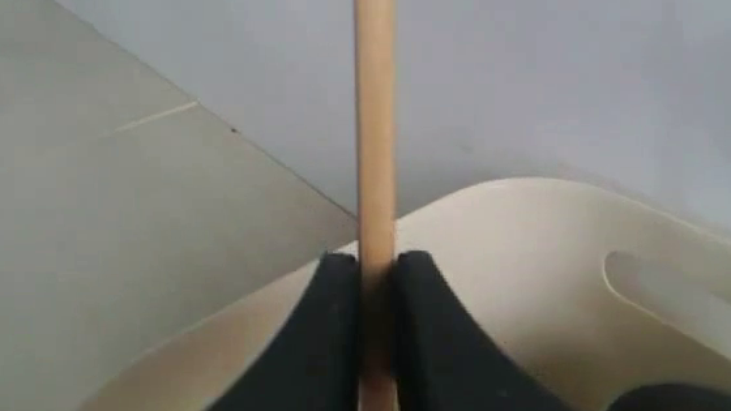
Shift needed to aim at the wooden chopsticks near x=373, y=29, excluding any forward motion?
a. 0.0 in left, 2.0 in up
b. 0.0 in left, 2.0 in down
a
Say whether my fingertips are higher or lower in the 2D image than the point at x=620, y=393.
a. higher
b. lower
a
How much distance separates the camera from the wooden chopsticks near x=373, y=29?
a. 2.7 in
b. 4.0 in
b
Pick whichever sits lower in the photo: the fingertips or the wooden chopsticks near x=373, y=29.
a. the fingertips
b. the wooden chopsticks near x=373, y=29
a
